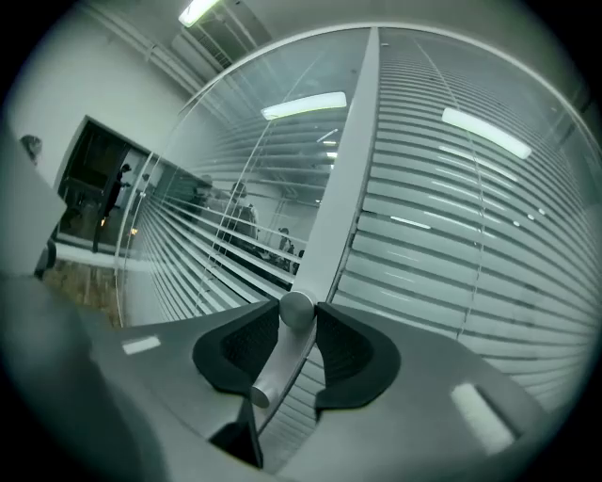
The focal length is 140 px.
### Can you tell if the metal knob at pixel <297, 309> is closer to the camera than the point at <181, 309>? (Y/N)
Y

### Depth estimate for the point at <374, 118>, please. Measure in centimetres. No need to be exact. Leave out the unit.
13

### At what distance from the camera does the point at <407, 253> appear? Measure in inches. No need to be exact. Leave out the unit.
4

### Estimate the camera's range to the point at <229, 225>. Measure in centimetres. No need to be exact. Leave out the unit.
22

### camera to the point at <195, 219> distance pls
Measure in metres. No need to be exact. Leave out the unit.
0.26

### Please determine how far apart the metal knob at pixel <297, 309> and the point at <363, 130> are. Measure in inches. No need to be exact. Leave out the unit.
8

